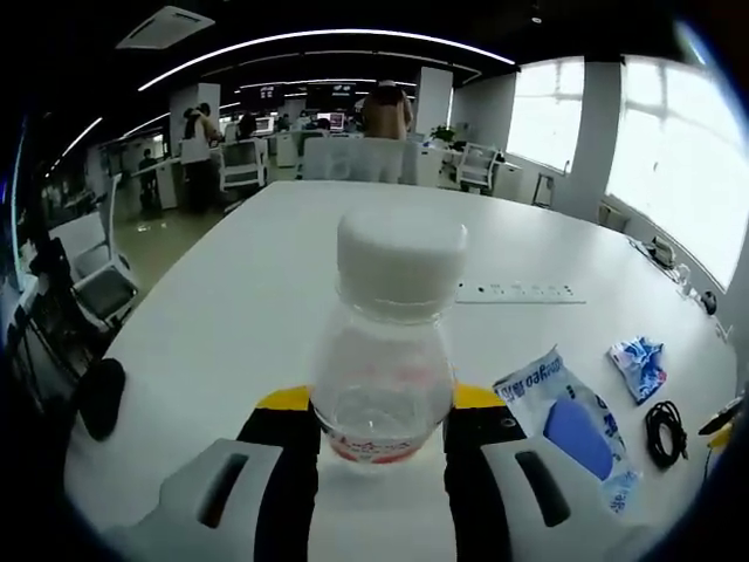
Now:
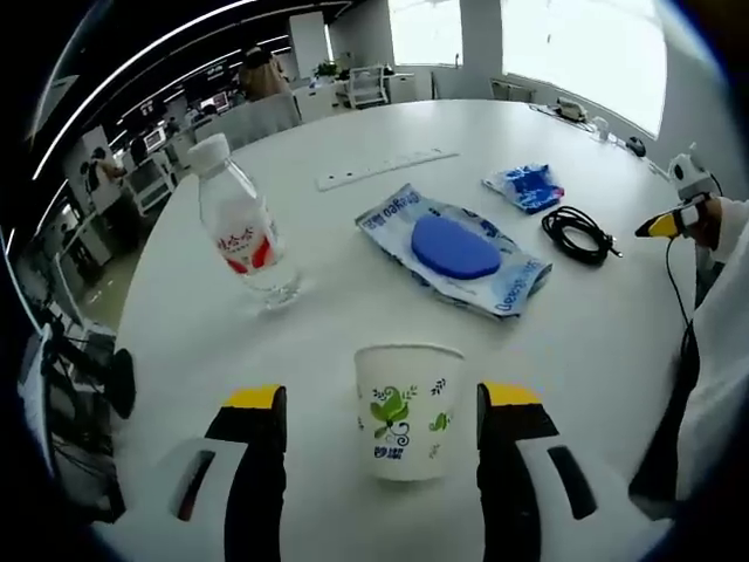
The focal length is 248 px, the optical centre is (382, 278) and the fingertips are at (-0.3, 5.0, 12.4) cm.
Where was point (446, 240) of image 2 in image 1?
[575, 435]
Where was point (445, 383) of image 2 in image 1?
out of view
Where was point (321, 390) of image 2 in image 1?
out of view
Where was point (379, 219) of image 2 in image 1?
[519, 388]
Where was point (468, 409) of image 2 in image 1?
out of view
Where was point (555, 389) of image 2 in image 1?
out of view
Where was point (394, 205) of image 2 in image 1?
[539, 373]
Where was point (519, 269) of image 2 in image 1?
[620, 480]
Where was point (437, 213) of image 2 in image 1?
[572, 394]
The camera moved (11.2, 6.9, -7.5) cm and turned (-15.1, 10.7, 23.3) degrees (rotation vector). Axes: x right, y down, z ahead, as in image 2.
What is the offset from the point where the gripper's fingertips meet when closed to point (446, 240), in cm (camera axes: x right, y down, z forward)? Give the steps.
Match in image 1: (575, 435)
Lens distortion: too large to triangulate
Depth ~ 26.8 cm
Right of the camera ~ 7.2 cm
Down from the camera ~ -4.2 cm
Offset = (right, down, depth) - fingertips = (7.2, -4.2, 26.8) - (-0.3, 5.0, 12.4) = (7.5, -9.2, 14.4) cm
Between the fingers? no
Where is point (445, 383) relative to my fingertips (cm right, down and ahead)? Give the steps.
Match in image 1: out of view, so can't triangulate
Depth ~ 13.1 cm
Right of the camera ~ 3.7 cm
Down from the camera ~ 6.1 cm
Offset = (right, down, depth) - fingertips = (3.7, 6.1, 13.1) - (-0.3, 5.0, 12.4) = (4.0, 1.1, 0.7) cm
Between the fingers? maybe
